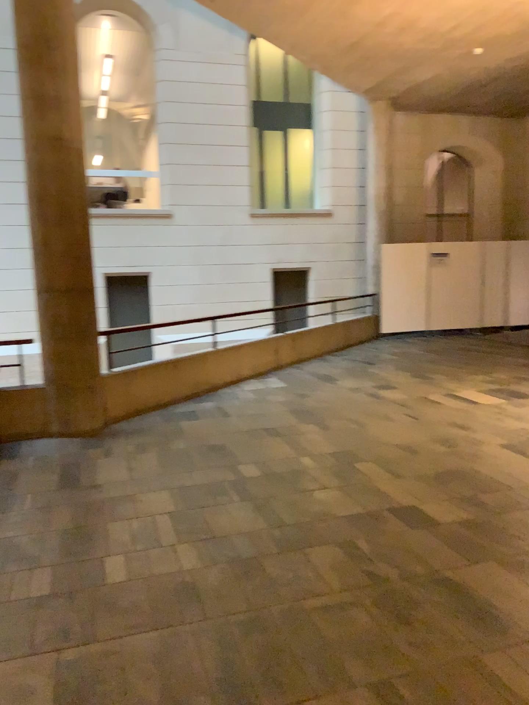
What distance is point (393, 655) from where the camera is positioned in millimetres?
2299

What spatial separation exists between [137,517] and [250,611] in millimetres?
1257

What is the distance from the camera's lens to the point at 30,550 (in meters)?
3.24

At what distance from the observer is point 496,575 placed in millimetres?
2855

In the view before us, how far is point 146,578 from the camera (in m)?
2.91

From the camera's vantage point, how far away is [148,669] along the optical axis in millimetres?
2252

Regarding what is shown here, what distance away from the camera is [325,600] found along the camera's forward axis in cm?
268

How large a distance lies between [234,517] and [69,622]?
4.00ft

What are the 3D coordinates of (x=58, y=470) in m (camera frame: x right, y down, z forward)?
(-1.61, 0.94, 4.52)

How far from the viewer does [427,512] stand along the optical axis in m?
3.58

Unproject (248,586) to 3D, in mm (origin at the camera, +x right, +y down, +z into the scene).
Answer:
(-85, 1139, 2807)

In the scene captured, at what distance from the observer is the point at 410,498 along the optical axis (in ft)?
12.5

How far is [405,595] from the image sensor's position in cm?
271

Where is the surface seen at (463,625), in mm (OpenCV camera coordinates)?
(839, 1168, 2475)

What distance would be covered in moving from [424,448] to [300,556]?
2.02 meters
